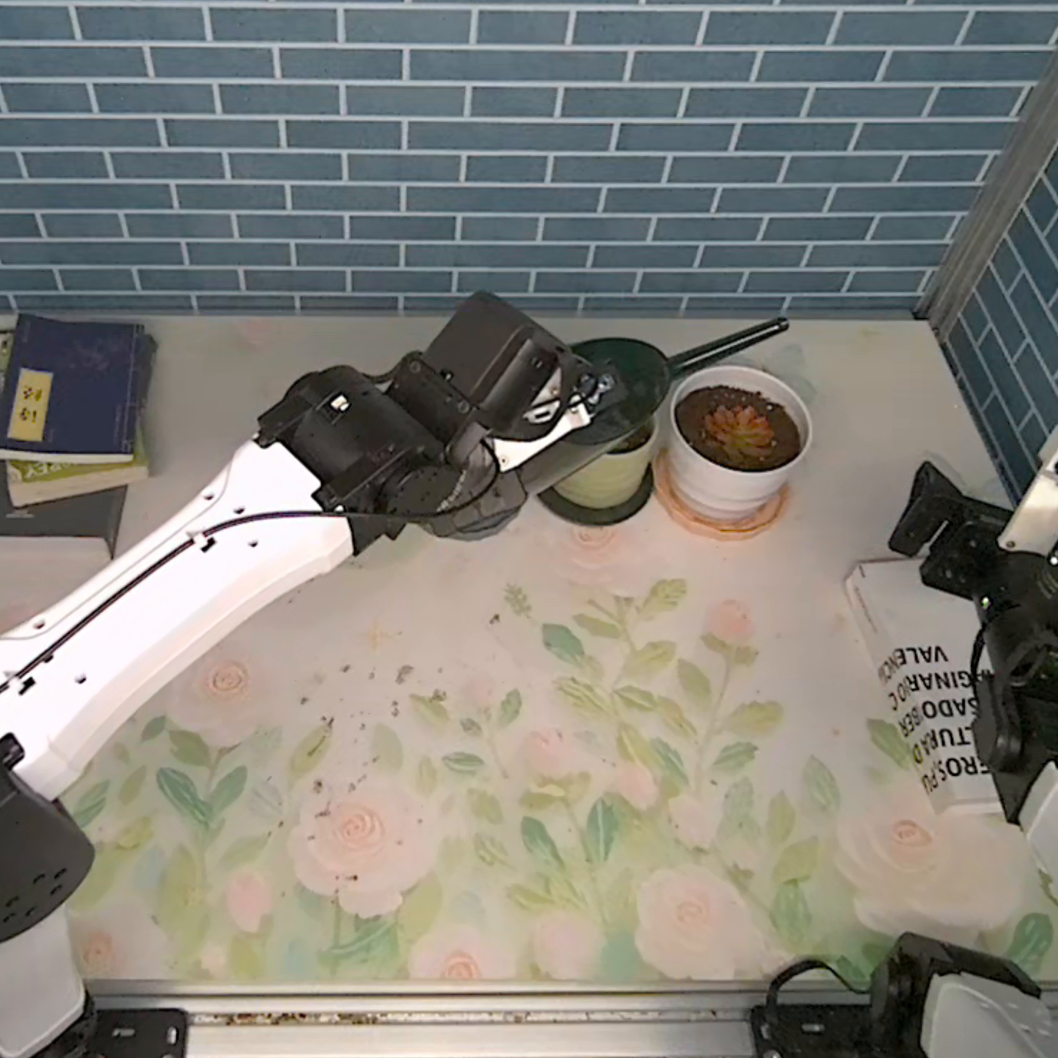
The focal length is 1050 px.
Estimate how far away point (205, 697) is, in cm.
93.7
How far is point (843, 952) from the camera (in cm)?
80.8
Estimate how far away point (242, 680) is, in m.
0.943
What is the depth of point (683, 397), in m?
1.025
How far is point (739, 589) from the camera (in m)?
1.018
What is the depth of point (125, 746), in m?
0.909
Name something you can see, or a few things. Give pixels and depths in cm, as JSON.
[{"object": "dark blue book", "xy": [52, 357], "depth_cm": 108.7}]
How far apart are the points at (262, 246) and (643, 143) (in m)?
0.429
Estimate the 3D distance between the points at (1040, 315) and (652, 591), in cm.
50.5
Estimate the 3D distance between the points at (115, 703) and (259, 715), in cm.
48.5
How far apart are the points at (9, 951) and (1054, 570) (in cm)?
62.1
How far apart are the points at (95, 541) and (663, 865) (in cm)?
58.0
